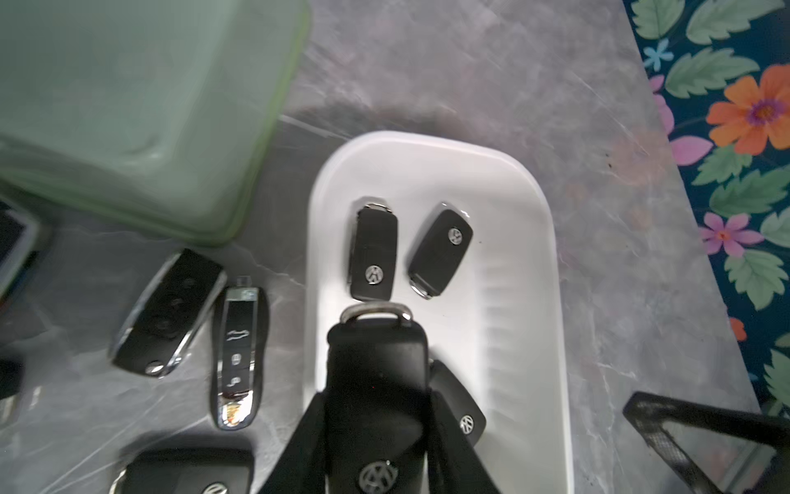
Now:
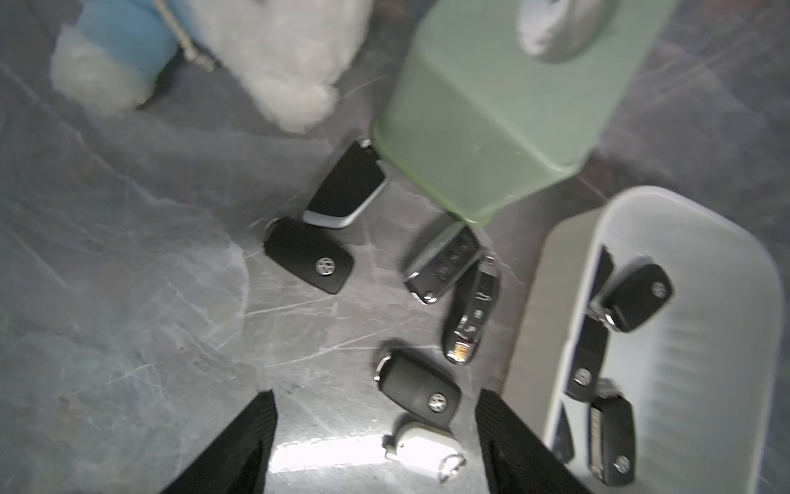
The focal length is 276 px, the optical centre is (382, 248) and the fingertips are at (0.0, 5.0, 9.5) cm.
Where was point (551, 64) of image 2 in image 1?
out of view
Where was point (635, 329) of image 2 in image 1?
[445, 288]
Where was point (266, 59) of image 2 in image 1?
out of view
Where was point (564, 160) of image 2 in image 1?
[131, 148]
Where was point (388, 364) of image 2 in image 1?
[124, 482]
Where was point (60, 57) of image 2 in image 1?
out of view
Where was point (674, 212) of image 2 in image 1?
[423, 152]
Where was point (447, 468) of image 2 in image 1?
out of view
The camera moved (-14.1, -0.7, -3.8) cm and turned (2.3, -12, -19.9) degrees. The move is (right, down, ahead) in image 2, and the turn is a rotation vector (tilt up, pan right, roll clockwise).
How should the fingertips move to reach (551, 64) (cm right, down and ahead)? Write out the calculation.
Same point in image 1: out of view, so can't triangulate
Depth ≈ 14.6 cm
Right of the camera ≈ 9.0 cm
Down from the camera ≈ -9.2 cm
From the fingertips = (right, down, depth) − fingertips = (9.0, -9.2, 14.6) − (0.0, 5.0, 9.5) = (9.0, -14.2, 5.1) cm
Between the fingers? no
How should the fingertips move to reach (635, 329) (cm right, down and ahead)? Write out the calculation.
Same point in image 1: (445, 288)
Lens distortion: small
Corrected for the turn = (445, 288) rotated by (-2.3, 12, 19.9) degrees = (488, 333)
Disparity in x = 488 − 635 = -147 px
Pixels from centre = 488 − 382 = 106 px
Depth = (focal length × move right − pixels from centre × move ahead) ÷ disparity = (276 × (-14.1) − 106 × (-3.8)) ÷ (-147) = (-3891.6 − (-402.8)) ÷ (-147) = -3488.8 ÷ (-147) = 23.7 cm
Right of the camera ≈ 21.9 cm
Down from the camera ≈ 6.5 cm
From the fingertips = (right, down, depth) − fingertips = (21.9, 6.5, 23.7) − (0.0, 5.0, 9.5) = (21.9, 1.5, 14.2) cm
Between the fingers? no
